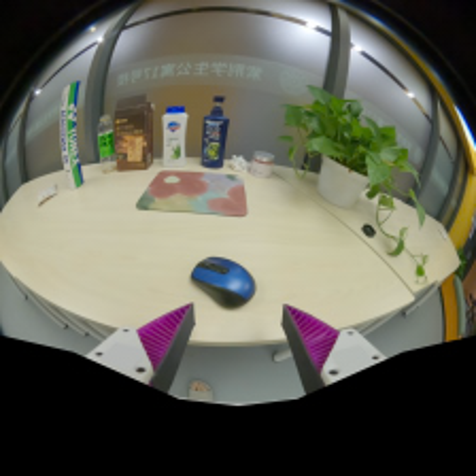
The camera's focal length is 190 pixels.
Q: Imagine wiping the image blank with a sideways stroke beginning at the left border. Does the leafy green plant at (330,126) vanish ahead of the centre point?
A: no
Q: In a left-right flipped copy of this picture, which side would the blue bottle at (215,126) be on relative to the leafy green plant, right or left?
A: right
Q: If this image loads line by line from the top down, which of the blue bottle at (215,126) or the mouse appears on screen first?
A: the blue bottle
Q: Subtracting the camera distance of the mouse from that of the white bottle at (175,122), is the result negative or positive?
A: positive
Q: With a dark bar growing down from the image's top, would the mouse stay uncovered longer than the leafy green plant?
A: yes
